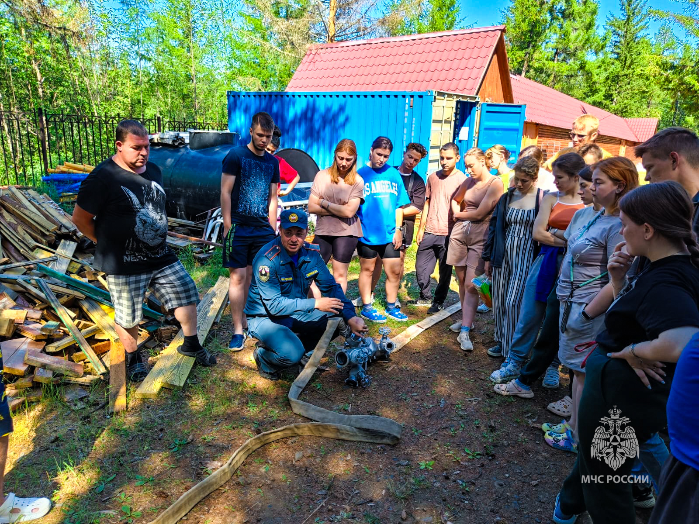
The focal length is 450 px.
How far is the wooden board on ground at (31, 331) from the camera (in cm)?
365.0
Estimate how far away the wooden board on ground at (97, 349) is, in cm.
397.7
